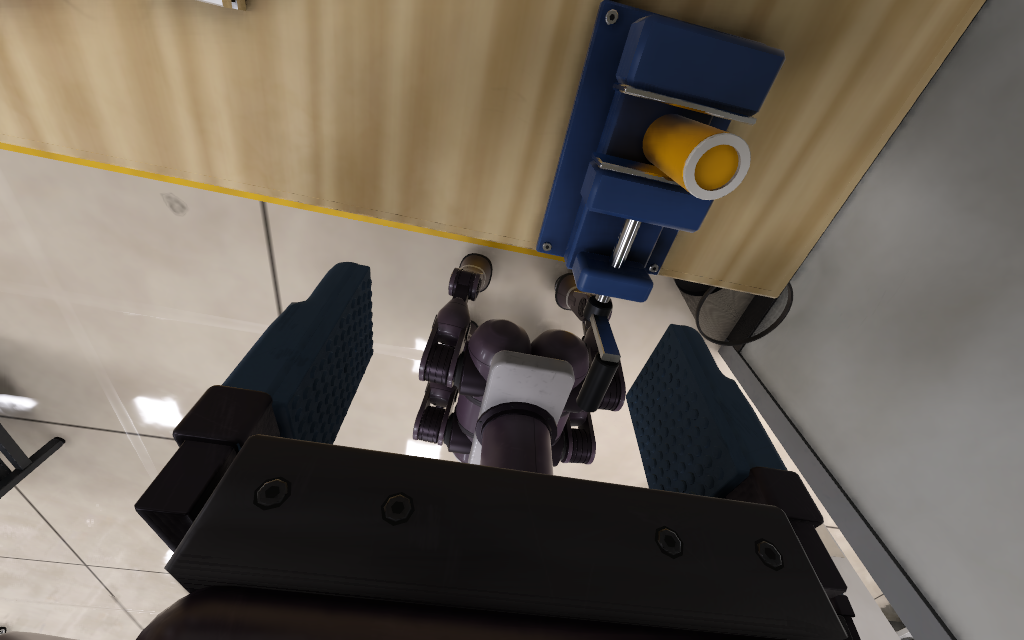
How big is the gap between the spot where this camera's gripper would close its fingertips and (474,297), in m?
0.91

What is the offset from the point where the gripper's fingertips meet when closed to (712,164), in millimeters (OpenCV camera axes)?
(126, -105, 112)

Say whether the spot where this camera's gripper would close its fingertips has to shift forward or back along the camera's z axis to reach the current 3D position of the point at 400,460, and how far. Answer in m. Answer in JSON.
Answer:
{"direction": "back", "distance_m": 0.068}

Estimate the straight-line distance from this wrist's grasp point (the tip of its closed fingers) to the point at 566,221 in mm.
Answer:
289

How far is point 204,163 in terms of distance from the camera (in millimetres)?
377

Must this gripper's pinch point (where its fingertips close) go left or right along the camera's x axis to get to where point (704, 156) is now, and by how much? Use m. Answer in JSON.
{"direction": "right", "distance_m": 0.120}

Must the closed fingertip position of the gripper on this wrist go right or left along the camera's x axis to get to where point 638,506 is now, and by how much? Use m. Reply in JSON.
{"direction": "right", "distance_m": 0.021}

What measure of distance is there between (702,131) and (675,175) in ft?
0.10

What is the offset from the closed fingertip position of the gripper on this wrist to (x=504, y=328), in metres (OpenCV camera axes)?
(-0.018, 0.013, 0.761)

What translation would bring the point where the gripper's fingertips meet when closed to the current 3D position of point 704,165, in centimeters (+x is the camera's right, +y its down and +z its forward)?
(12.1, -10.4, 11.2)

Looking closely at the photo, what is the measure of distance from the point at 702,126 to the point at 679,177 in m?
0.04

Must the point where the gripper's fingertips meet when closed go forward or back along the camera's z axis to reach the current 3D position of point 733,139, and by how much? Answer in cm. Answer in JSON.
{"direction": "forward", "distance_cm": 10.1}

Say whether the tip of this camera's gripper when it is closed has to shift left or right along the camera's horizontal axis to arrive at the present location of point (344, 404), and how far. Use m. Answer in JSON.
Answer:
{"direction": "left", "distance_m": 0.049}

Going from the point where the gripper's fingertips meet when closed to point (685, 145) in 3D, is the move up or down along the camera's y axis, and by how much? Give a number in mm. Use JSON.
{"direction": "up", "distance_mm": 119}

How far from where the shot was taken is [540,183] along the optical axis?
384 mm

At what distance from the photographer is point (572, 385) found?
84.4 cm

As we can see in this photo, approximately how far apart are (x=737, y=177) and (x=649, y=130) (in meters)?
0.10

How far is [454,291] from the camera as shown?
1012 millimetres

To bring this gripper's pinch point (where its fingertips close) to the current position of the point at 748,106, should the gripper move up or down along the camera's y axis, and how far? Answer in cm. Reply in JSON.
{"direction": "up", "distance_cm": 15.6}

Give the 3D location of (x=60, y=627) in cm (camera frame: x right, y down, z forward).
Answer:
(-393.8, 268.2, 335.2)
